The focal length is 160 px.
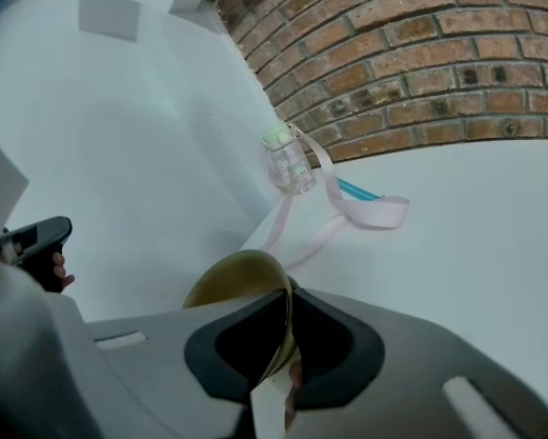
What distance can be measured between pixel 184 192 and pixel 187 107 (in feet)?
0.797

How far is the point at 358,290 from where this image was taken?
0.159 m

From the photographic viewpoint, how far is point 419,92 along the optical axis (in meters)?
0.195

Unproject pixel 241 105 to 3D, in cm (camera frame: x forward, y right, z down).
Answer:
(38.1, -9.7, -31.2)

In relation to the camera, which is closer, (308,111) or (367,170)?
(367,170)

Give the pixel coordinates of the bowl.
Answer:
(232, 280)

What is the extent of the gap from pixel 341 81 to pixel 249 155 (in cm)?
30.1

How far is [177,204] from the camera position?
0.451 meters

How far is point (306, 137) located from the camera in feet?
1.210

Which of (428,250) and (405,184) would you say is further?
(405,184)

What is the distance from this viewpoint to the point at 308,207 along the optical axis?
34.0 centimetres

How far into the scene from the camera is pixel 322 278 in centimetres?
19.6

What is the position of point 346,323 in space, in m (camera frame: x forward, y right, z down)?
(0.060, 0.031, 0.047)

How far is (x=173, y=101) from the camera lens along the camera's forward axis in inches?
14.51

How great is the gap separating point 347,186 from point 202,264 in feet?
1.616

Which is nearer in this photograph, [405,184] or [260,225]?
[405,184]

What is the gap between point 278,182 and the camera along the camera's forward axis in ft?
1.436

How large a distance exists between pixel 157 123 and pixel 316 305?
22.77 inches
